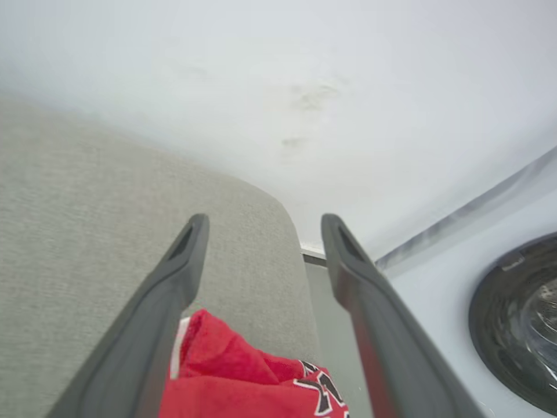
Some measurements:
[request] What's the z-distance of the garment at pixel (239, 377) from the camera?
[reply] About 0.23 m from the camera.
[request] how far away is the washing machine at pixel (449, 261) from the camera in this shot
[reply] That's 0.80 m.
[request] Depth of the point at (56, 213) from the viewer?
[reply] It's about 0.23 m away.
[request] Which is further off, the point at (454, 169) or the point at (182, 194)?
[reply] The point at (454, 169) lies farther out.
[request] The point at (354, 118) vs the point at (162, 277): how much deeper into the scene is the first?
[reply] The point at (354, 118) is farther by 0.47 m.
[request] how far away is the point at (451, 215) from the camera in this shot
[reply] Estimated at 0.82 m.
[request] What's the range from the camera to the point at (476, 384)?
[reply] It's about 0.73 m away.
